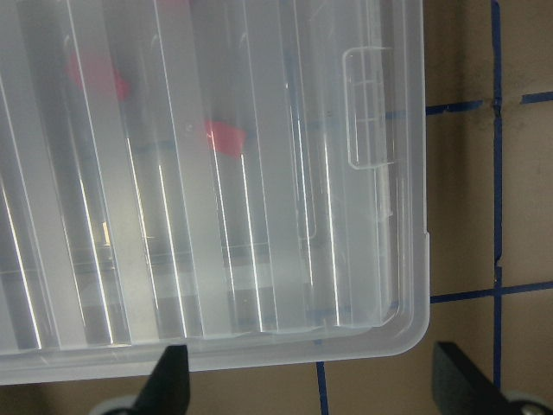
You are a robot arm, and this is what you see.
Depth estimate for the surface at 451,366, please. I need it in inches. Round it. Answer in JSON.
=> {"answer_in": 5}
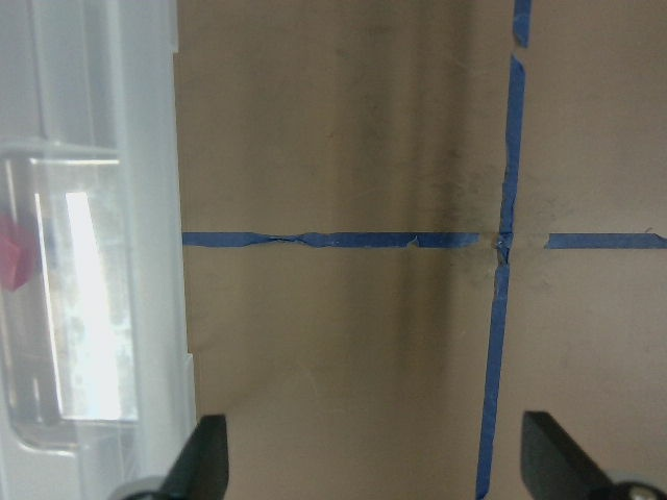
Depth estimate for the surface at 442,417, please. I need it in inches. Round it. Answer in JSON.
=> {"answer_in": 14}
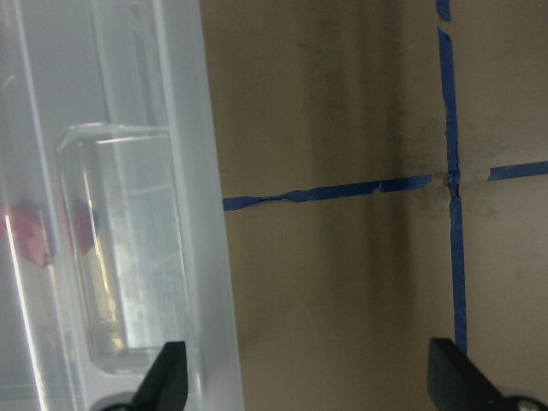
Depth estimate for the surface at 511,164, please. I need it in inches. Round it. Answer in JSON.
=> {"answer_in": 12}
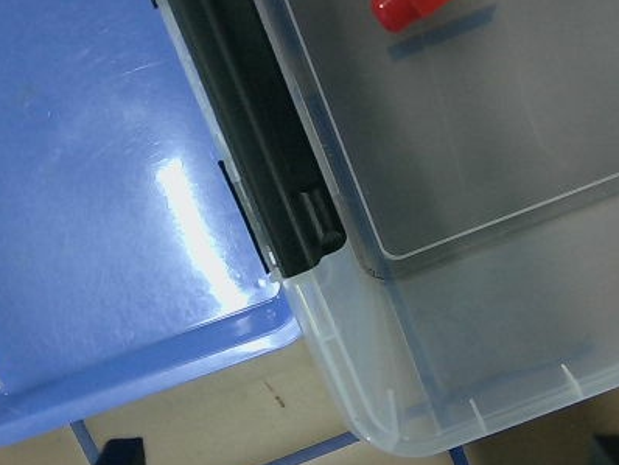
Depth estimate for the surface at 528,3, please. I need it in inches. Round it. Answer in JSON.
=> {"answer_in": 18}
